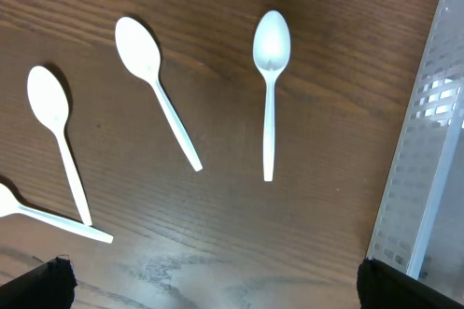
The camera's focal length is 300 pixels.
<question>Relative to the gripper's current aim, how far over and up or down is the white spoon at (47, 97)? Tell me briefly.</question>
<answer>Move the gripper 6.6 inches left and 0.1 inches up.</answer>
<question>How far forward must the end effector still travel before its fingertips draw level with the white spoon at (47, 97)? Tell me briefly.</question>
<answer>9.3 inches along the approach axis.</answer>
